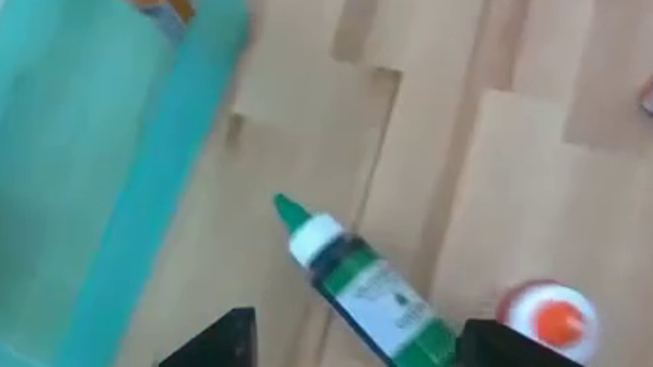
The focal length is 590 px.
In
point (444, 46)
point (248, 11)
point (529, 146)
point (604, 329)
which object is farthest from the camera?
point (248, 11)

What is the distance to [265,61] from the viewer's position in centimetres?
34.3

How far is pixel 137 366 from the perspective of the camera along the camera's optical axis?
1.013 ft

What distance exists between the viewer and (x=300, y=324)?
30.2 centimetres

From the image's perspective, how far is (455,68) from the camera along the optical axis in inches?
12.78

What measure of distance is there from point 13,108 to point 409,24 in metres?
0.24

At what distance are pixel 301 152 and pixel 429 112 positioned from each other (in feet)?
0.23

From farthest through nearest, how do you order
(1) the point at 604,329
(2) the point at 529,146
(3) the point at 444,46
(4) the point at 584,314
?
(3) the point at 444,46 > (2) the point at 529,146 > (1) the point at 604,329 > (4) the point at 584,314

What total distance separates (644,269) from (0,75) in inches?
15.08

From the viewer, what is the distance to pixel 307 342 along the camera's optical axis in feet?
0.98

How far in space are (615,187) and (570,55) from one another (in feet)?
0.24

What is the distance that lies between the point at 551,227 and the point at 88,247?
0.25 m

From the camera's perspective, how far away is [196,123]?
0.32 m

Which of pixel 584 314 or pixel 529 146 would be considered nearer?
pixel 584 314

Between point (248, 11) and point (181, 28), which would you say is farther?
point (248, 11)

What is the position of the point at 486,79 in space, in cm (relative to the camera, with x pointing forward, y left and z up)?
(32.0, -8.4, 5.4)

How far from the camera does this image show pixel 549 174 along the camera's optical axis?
303 millimetres

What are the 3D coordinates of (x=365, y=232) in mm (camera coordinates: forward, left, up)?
(309, -20, -26)

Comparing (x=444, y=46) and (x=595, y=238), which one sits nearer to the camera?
(x=595, y=238)

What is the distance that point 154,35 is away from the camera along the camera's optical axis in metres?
0.36

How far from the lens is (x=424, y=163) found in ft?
1.03

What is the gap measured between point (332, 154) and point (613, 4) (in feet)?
0.54

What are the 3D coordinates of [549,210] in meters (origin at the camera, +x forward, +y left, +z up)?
(0.298, -0.111, -0.014)
